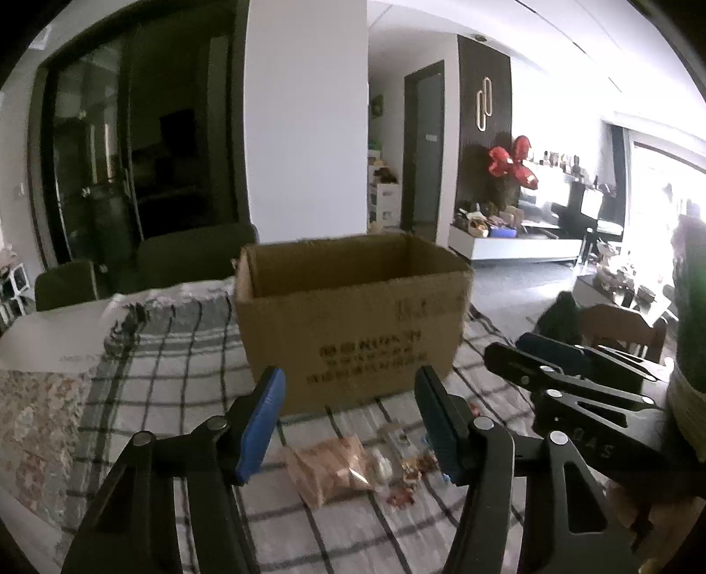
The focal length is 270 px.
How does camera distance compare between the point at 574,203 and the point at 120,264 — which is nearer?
the point at 120,264

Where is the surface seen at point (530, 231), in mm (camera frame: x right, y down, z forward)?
(1867, -603, 2403)

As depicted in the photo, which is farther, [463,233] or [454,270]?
[463,233]

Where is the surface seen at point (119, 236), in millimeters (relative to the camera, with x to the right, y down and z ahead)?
(-1364, -319, 1138)

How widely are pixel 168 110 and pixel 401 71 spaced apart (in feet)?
9.785

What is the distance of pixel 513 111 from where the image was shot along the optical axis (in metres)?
1.979

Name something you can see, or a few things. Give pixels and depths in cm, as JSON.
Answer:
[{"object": "cardboard box", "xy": [353, 319], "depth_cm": 23.4}, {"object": "checked tablecloth", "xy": [184, 377], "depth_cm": 31.3}, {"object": "tan bag", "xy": [326, 468], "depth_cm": 18.9}]

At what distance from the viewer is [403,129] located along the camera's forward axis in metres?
3.040

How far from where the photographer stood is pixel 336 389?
27.0cm

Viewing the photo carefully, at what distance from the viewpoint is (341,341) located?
0.241m

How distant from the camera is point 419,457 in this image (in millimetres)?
221

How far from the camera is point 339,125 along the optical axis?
1.155 metres

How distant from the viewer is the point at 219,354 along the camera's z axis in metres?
0.360

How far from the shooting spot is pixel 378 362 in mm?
268

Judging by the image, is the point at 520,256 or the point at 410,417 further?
the point at 520,256

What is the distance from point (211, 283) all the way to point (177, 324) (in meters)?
0.159

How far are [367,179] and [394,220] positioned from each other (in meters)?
2.344

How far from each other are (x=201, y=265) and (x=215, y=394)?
414 mm
